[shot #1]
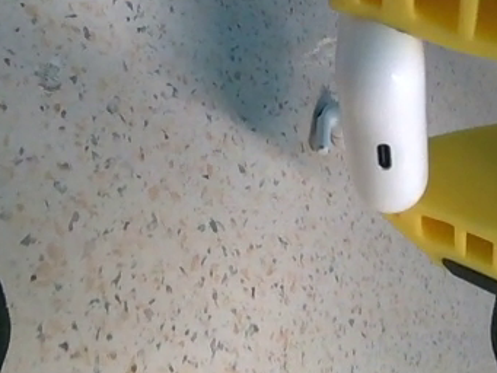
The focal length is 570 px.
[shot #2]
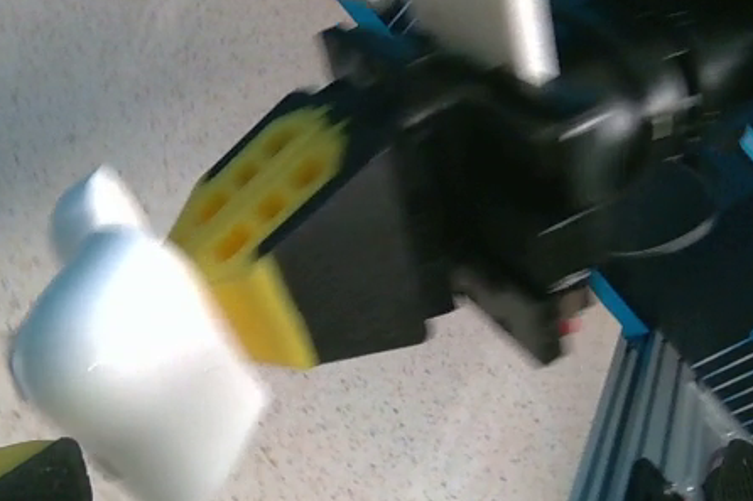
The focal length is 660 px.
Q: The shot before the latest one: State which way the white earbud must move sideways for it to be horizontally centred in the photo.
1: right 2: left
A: 2: left
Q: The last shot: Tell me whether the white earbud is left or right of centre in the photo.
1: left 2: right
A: 1: left
